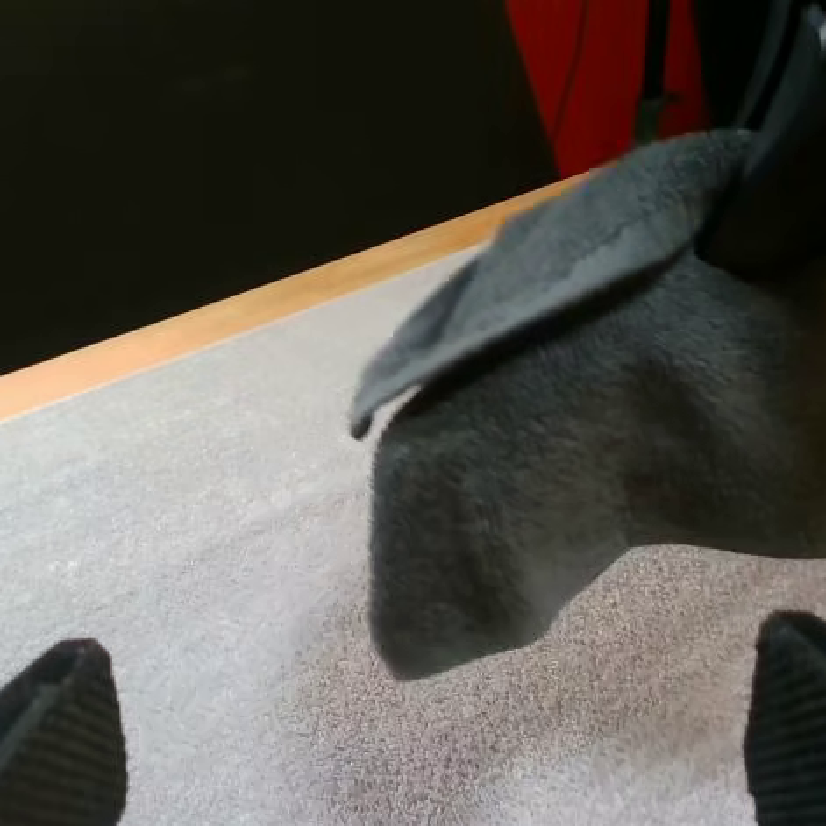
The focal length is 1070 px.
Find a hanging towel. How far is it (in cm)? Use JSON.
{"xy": [628, 441], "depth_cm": 28.8}
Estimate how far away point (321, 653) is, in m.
0.490
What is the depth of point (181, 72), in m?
1.218
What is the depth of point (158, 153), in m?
1.235
